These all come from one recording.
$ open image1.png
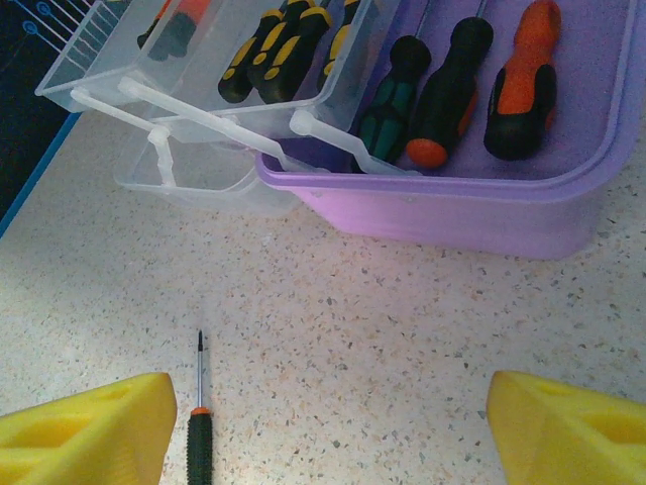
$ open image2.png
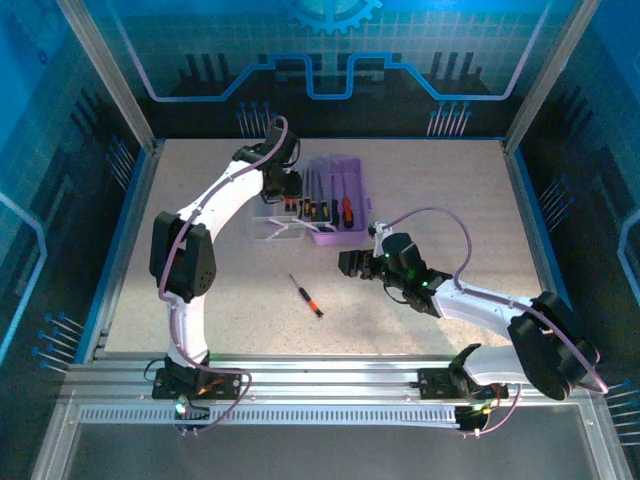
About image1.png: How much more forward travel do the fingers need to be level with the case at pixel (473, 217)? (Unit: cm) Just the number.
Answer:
7.6
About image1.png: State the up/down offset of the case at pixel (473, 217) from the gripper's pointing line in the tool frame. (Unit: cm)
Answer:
up by 1.4
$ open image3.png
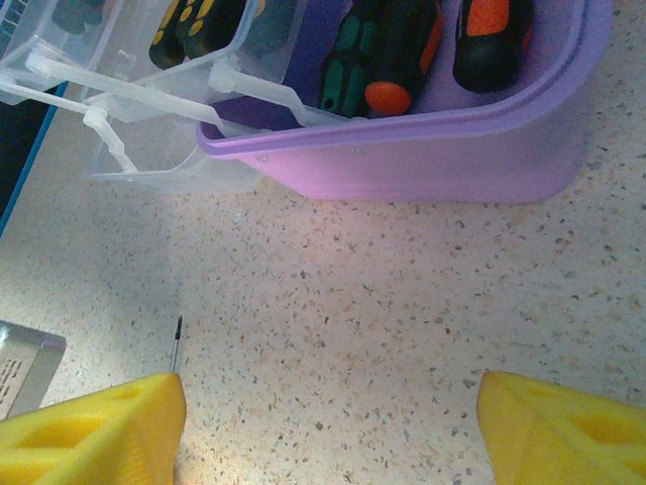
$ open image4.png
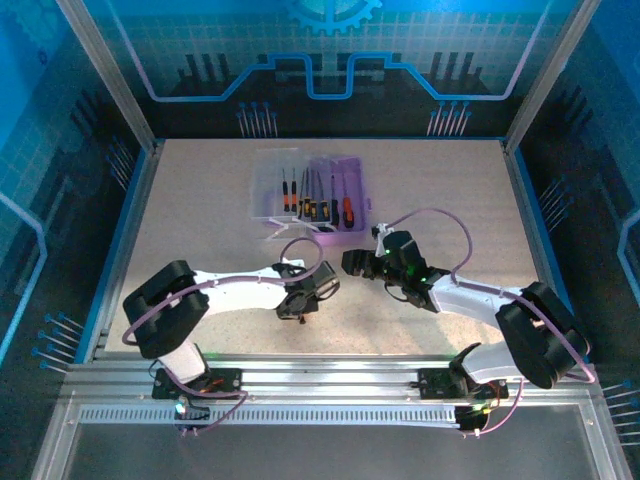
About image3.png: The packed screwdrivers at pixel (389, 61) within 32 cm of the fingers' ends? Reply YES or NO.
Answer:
YES
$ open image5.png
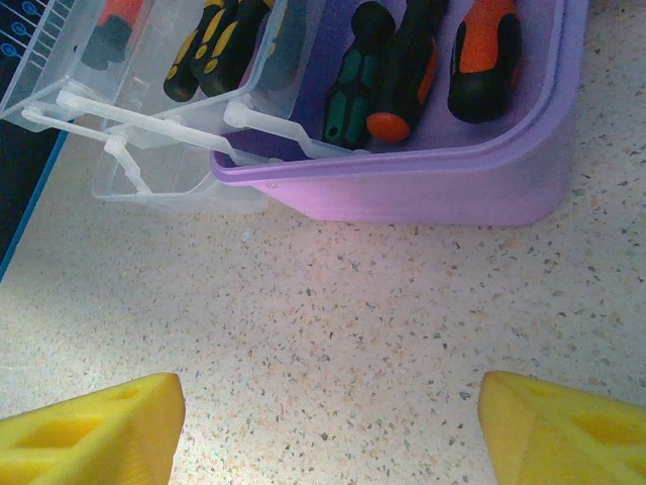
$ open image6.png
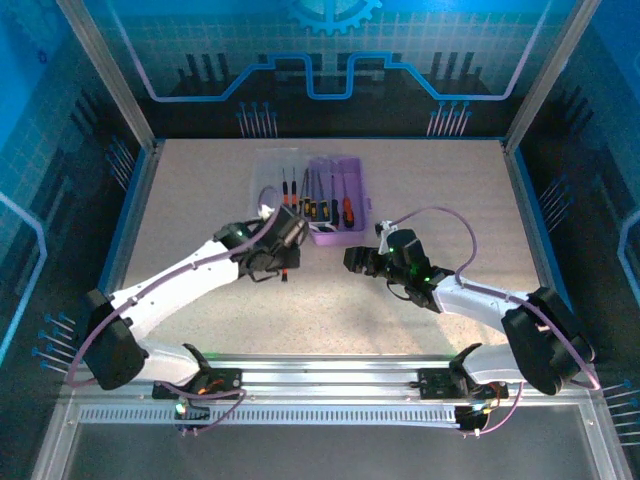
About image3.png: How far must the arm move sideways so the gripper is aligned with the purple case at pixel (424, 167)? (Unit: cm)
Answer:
right by 3.3
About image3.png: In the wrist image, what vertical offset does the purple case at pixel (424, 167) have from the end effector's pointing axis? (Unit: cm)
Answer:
up by 3.7
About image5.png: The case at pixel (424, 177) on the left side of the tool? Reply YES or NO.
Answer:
NO
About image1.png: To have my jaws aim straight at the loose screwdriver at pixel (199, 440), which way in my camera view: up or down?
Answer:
down
